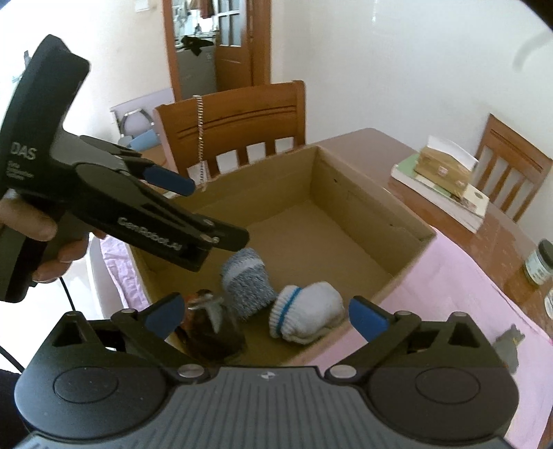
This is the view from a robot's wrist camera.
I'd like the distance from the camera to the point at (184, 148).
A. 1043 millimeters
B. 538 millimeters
B
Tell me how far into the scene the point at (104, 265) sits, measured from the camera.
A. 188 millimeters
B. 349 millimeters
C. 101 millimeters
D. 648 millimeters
B
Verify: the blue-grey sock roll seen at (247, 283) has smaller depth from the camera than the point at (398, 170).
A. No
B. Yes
B
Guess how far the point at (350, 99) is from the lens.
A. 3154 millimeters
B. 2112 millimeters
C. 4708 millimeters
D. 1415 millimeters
D
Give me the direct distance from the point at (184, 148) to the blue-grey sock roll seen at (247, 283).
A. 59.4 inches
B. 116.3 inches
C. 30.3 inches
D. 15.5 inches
D
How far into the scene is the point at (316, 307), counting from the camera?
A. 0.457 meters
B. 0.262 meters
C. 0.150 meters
B
